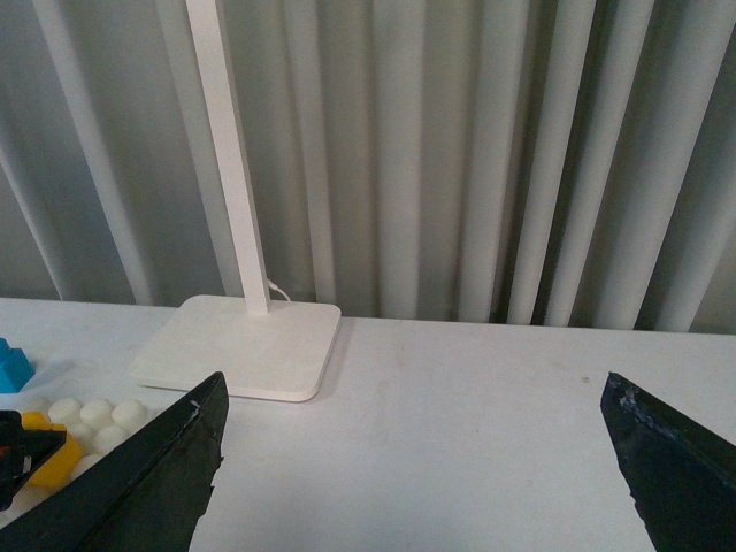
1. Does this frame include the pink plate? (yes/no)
no
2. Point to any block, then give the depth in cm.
(71, 462), 36 centimeters
